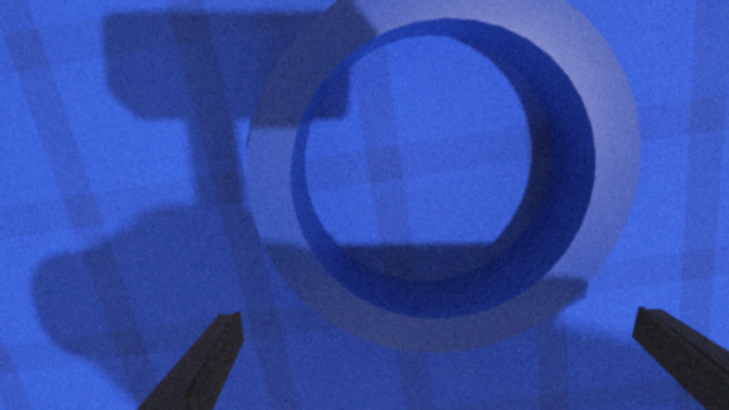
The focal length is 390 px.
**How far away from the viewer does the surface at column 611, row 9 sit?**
Approx. 11.0 centimeters

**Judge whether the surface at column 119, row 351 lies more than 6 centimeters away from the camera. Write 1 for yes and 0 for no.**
1

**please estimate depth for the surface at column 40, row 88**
Approx. 11.6 centimeters

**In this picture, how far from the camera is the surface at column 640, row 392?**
Approx. 14.1 centimeters

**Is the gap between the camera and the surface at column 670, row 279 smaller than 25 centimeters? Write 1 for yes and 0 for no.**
1

